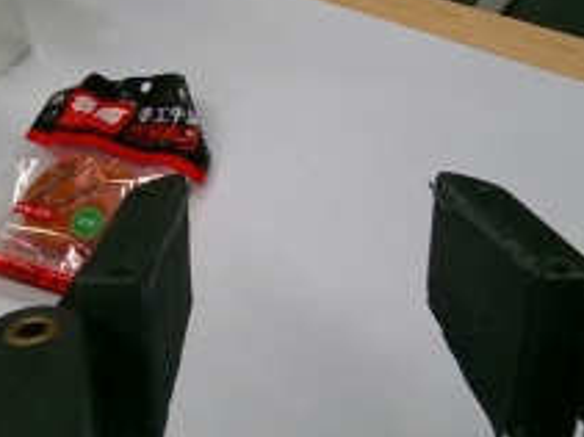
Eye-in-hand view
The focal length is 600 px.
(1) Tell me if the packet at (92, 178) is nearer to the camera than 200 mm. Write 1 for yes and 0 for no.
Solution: 0
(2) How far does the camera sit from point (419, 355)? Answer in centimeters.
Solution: Maybe 28.6 cm.
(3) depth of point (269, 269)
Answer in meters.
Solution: It's about 0.315 m away.
